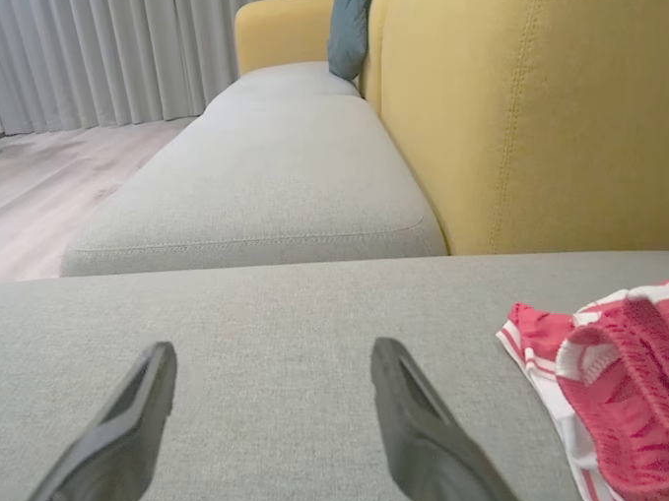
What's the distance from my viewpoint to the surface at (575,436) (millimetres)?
I'd estimate 238 millimetres.

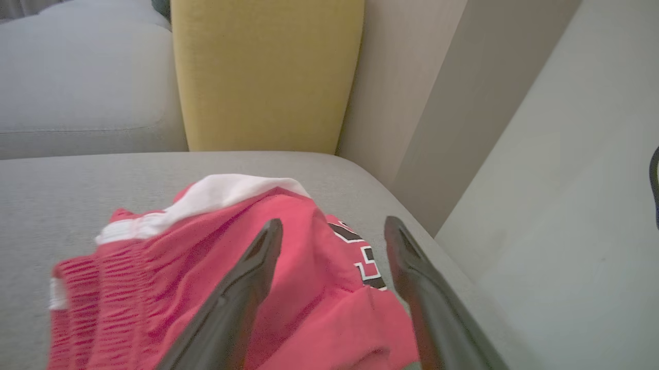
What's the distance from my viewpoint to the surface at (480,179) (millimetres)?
I'd estimate 529 millimetres.

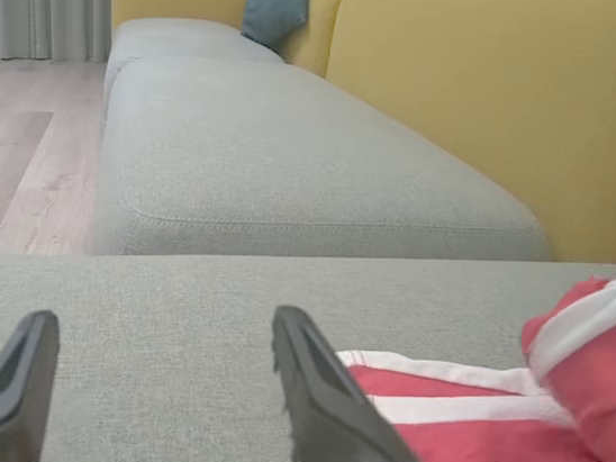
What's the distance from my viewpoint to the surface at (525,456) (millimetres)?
I'd estimate 251 millimetres.

